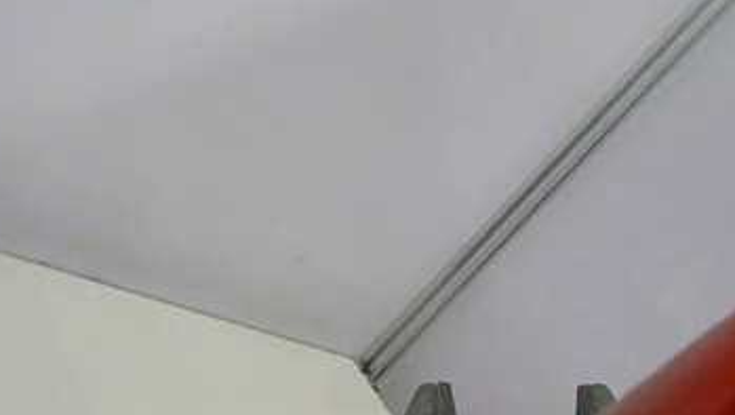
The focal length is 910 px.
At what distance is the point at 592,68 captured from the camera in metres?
1.024

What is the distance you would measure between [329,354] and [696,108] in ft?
1.663

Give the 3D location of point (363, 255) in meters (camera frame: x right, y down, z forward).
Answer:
(-0.001, 0.054, 1.021)

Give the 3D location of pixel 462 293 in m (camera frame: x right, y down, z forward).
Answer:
(0.118, 0.106, 1.117)

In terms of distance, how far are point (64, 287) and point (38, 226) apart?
0.184 ft

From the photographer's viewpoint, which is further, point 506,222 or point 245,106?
point 506,222

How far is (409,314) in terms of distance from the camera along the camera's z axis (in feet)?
3.712

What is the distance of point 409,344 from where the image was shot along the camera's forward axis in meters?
1.138

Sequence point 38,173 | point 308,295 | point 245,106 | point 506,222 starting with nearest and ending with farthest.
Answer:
1. point 38,173
2. point 245,106
3. point 308,295
4. point 506,222

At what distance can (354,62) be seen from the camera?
33.56 inches

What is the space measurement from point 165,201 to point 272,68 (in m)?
0.151

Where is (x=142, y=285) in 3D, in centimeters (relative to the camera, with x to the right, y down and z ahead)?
(-20.3, 7.4, 88.8)

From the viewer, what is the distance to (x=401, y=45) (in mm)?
867

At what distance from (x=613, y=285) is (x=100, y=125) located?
21.87 inches

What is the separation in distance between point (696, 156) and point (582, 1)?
0.220 meters

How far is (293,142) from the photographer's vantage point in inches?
34.43

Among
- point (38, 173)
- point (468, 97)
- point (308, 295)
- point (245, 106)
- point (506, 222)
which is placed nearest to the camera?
point (38, 173)

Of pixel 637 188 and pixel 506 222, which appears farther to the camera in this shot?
pixel 506 222

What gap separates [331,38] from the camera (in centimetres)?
82.5

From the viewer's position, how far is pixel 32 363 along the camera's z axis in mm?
666

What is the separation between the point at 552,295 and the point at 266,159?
0.379m

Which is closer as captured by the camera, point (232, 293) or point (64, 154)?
point (64, 154)

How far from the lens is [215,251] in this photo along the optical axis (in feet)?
2.980
